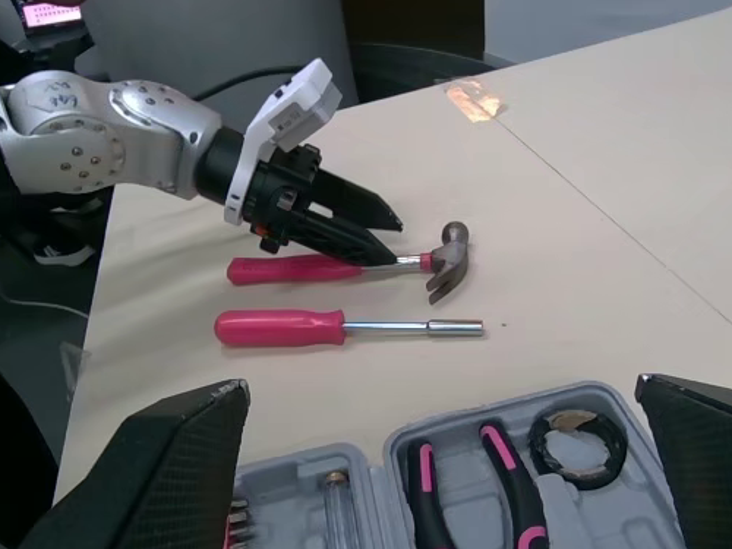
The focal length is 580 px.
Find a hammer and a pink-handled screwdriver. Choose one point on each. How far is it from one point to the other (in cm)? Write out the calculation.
Hammer: at (448, 259), depth ≈ 38.9 cm
Pink-handled screwdriver: at (240, 328), depth ≈ 36.7 cm
Gap across the image ≈ 14.2 cm
Depth gap = 38.9 - 36.7 = 2.2 cm
Total distance = √(gap across the image² + depth gap²) = √(14.2² + 2.2²) = 14.4 cm
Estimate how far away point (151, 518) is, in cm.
6.4
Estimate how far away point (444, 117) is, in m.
0.62
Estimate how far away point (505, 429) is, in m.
0.28
